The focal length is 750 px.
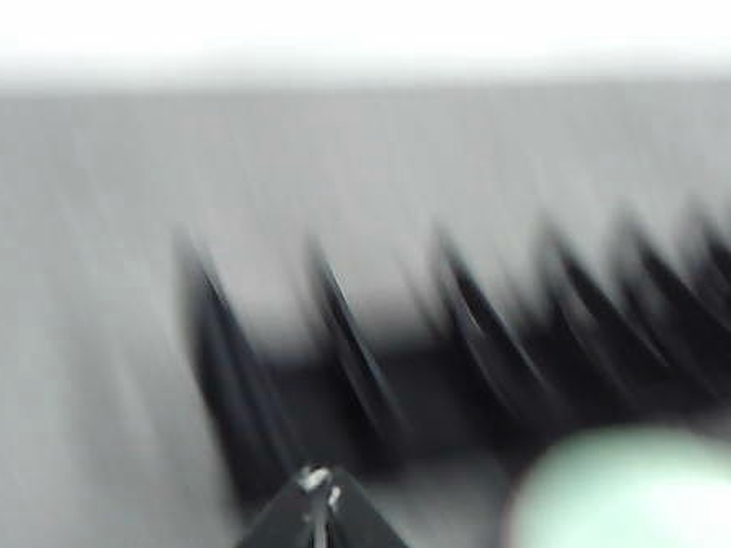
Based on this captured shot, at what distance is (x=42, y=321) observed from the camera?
1.480 ft

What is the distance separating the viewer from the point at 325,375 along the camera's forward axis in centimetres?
44.9

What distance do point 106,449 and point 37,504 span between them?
44 mm

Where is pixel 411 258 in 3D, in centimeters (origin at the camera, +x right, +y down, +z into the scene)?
(3.4, -1.2, 56.6)

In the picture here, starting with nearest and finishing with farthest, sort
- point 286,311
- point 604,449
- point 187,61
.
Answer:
point 604,449
point 286,311
point 187,61

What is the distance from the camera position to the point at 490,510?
1.306 feet

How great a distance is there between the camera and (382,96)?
745 millimetres

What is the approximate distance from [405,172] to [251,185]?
0.137 meters

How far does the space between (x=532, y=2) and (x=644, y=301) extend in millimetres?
417

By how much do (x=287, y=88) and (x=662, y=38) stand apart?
413 mm

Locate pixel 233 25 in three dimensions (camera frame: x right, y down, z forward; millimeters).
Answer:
(-130, -243, 744)

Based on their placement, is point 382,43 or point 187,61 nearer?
point 187,61

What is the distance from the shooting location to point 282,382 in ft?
1.434

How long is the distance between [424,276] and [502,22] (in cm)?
39.4

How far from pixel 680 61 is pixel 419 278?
0.472m

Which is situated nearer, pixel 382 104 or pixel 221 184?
pixel 221 184

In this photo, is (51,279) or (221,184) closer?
(51,279)

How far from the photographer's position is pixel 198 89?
0.698m

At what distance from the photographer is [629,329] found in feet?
1.642

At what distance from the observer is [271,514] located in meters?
0.103

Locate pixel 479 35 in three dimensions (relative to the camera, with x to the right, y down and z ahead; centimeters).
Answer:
(11.9, -25.1, 81.8)

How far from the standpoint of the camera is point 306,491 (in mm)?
115

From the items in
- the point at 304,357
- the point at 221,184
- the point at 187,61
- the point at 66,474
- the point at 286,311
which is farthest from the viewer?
the point at 187,61
